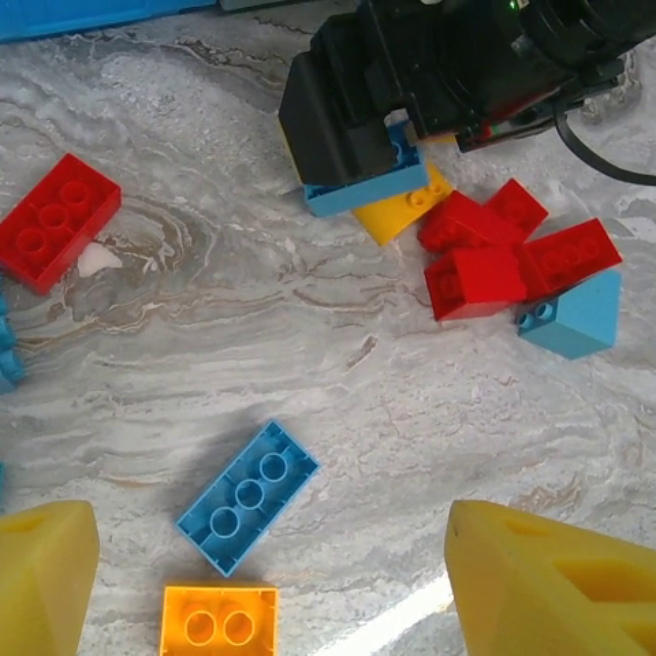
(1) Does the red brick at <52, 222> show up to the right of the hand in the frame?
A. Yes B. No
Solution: B
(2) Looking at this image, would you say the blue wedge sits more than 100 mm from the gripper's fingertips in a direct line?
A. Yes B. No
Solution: A
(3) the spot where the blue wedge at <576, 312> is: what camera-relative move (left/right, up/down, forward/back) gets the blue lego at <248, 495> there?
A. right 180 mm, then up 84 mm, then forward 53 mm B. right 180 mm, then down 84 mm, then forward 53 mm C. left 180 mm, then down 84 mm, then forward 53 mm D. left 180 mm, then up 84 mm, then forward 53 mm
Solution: A
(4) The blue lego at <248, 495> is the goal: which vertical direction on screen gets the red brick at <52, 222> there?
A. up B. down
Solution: B
